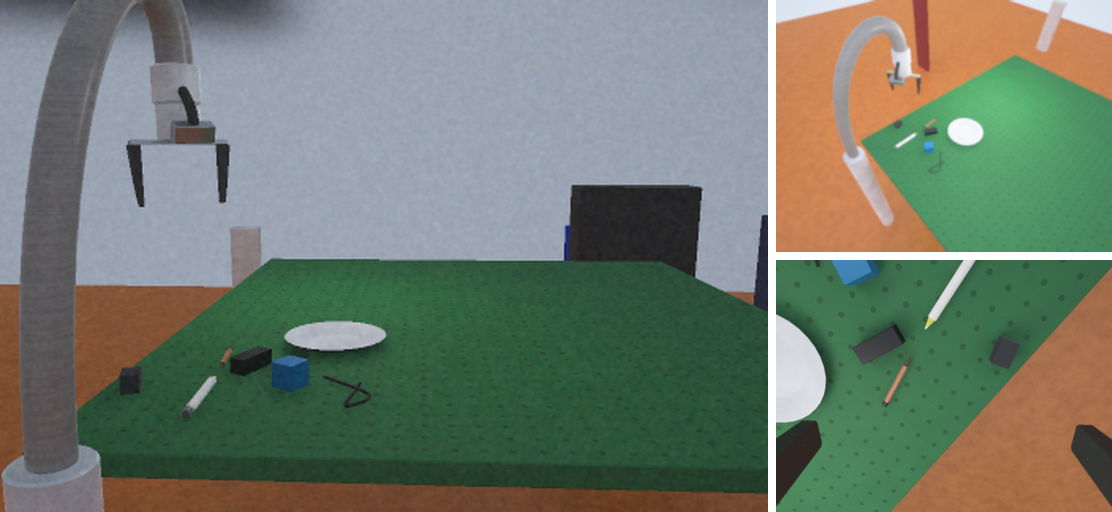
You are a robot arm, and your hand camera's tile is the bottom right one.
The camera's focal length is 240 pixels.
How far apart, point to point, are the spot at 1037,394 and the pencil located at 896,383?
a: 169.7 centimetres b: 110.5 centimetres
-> b: 110.5 centimetres
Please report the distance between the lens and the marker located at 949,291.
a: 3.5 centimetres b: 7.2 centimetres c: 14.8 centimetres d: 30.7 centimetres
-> d: 30.7 centimetres
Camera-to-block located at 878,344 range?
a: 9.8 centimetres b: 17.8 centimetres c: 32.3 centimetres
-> c: 32.3 centimetres
